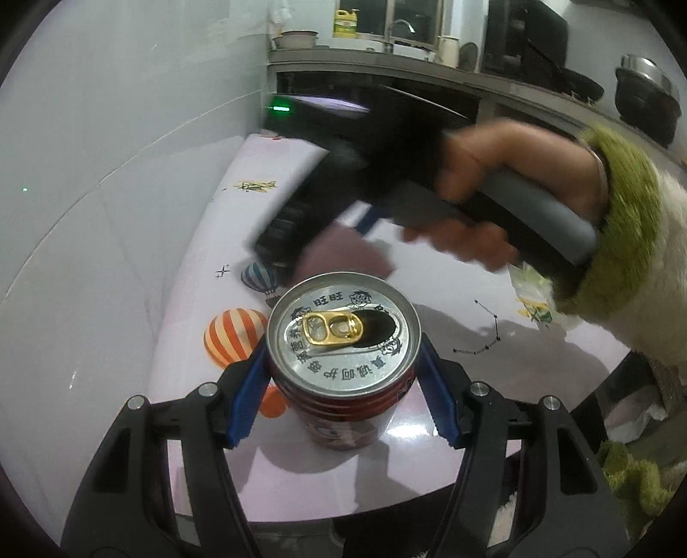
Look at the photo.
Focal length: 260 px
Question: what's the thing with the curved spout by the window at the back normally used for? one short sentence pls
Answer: It's a faucet, used for running water at a sink.

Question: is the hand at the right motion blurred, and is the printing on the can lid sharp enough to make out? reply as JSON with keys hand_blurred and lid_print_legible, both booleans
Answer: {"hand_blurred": true, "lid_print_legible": true}

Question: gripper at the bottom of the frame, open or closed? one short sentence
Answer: It's open, with its jaws spread to either side of the can.

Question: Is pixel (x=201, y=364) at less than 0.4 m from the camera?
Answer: Yes

